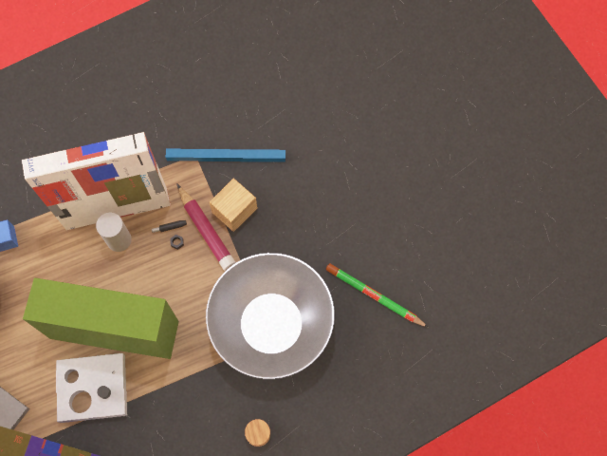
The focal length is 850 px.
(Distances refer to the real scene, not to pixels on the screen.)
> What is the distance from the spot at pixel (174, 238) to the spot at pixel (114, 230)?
roughly 3 inches
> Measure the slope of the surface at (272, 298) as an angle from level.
roughly 2 deg
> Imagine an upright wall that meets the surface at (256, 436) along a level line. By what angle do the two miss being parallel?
roughly 90 deg
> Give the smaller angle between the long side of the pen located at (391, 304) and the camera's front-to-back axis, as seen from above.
roughly 58 deg
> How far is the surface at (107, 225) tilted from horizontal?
roughly 0 deg
